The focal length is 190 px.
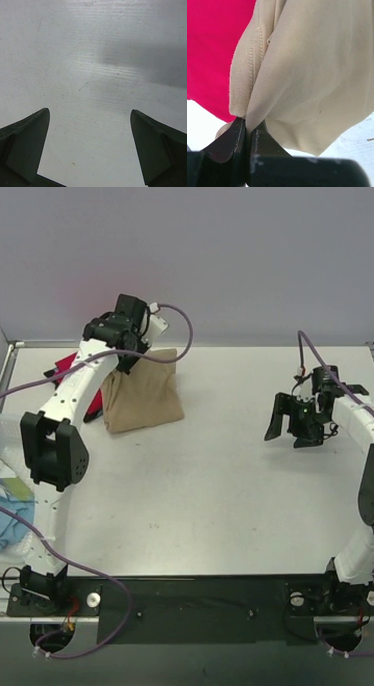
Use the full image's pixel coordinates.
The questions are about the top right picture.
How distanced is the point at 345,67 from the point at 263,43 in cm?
9.9

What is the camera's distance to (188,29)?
272mm

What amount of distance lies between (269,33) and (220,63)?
169 millimetres

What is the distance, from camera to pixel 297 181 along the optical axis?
1.20 inches

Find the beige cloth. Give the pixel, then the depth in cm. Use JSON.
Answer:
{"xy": [321, 51], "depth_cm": 14.6}

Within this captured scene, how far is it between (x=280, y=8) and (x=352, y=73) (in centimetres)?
10.6

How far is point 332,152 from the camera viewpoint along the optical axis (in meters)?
0.314

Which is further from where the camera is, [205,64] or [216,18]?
[205,64]

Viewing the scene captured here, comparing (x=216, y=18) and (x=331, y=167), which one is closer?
(x=331, y=167)

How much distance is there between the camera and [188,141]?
0.442 m

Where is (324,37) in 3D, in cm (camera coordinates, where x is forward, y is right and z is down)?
(14.4, 3.2, -4.2)

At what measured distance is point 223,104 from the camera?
0.291m

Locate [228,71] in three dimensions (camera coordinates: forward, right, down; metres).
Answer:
(0.269, -0.077, -0.032)

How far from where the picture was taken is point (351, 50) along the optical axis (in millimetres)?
181

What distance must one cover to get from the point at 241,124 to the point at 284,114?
0.050m

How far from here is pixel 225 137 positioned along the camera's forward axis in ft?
0.302

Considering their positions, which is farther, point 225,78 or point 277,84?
point 225,78

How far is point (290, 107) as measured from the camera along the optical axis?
0.502ft
